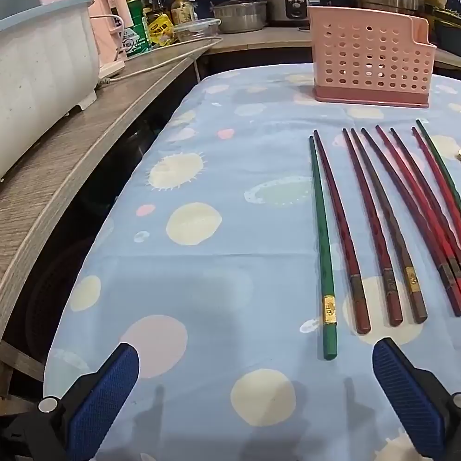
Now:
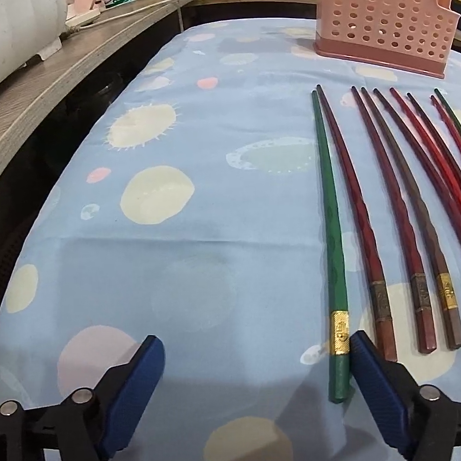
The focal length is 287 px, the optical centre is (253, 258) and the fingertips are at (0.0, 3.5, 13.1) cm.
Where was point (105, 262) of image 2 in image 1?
[156, 272]
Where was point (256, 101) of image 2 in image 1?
[265, 148]
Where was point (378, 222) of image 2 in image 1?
[358, 235]
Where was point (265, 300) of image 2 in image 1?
[274, 291]
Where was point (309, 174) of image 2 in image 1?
[306, 204]
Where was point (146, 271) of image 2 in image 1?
[188, 276]
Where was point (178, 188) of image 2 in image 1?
[209, 219]
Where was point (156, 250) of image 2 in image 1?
[195, 262]
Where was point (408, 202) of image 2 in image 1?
[382, 218]
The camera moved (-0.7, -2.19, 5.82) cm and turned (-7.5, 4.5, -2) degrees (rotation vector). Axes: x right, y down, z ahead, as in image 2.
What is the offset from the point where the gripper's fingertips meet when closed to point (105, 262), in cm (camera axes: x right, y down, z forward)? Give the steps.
Match in image 1: (156, 272)
Lens distortion: large, but it has little effect on this depth
Corrected for the turn = (156, 272) rotated by (7.5, -4.5, 2) degrees = (130, 230)
Shift in y = 230 - 262 = -32 px
Pixels from centre = 230 - 258 = -28 px
Depth = (focal length * move down - pixels from centre * move ahead) / shift = (287 * (-2.19) - (-28) * 5.82) / (-32) = (-628.53 - (-162.96)) / (-32) = -465.57 / (-32) = 14.5 cm
Right of the camera ~ -8.3 cm
Down from the camera ~ 0.2 cm
Offset = (right, down, depth) - fingertips = (-8.3, 0.2, 14.5) - (0.0, 3.5, 13.1) = (-8.3, -3.3, 1.4) cm
Would closing now pinch that exact spot? no
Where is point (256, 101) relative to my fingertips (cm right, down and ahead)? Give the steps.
Match in image 1: (265, 148)
Lens distortion: too large to triangulate
Depth by eye ~ 21.7 cm
Right of the camera ~ 0.3 cm
Down from the camera ~ -13.2 cm
Offset = (right, down, depth) - fingertips = (0.3, -13.2, 21.7) - (0.0, 3.5, 13.1) = (0.3, -16.7, 8.6) cm
Would closing now pinch that exact spot? no
